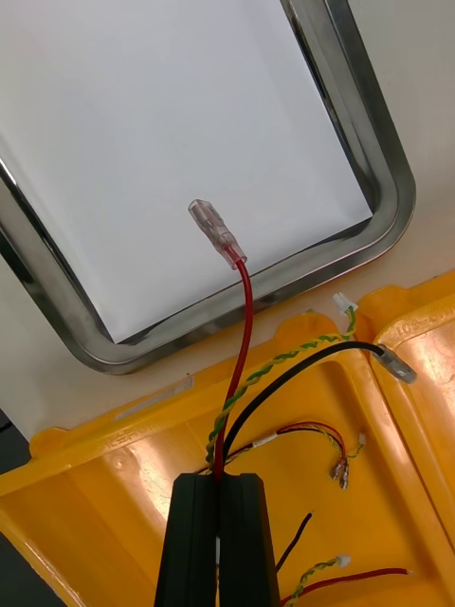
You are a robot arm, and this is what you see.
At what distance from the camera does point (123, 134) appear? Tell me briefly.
Approximately 250 millimeters.

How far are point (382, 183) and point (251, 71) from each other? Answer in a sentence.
It comes to 109 millimeters.

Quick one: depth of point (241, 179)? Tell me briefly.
Somewhere near 255 millimeters.

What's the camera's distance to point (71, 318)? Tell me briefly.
Around 272 millimeters.

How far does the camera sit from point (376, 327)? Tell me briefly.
Looks like 253 millimeters.

